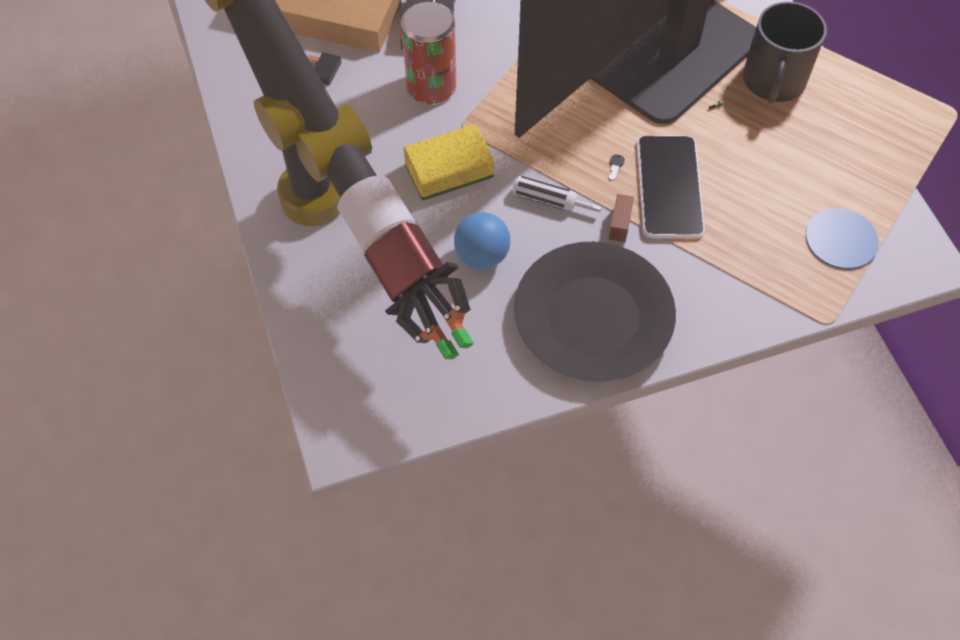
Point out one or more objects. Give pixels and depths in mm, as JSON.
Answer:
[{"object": "screwdriver", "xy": [549, 194], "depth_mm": 1341}, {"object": "plate", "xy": [595, 311], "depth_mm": 1282}]

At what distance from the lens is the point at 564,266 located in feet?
4.28

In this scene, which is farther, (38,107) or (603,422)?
(38,107)

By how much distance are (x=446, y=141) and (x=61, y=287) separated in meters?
1.18

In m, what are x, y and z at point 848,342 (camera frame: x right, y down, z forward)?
(0.719, 0.044, 2.164)

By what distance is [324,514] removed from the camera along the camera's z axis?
1.99 meters

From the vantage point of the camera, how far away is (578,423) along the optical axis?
6.815 feet

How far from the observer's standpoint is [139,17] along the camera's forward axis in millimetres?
2586

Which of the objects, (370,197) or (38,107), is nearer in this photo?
(370,197)

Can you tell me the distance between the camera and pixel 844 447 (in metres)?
2.05

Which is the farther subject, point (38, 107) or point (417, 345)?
point (38, 107)

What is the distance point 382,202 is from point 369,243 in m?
0.05

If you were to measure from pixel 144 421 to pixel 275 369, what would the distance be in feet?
0.85

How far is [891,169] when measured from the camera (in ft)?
4.55

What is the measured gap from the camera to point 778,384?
2.12m

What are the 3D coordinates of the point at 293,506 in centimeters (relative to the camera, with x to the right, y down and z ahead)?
(-33.6, 33.6, 199.5)

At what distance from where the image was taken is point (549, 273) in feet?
4.26

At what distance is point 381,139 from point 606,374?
0.43 meters
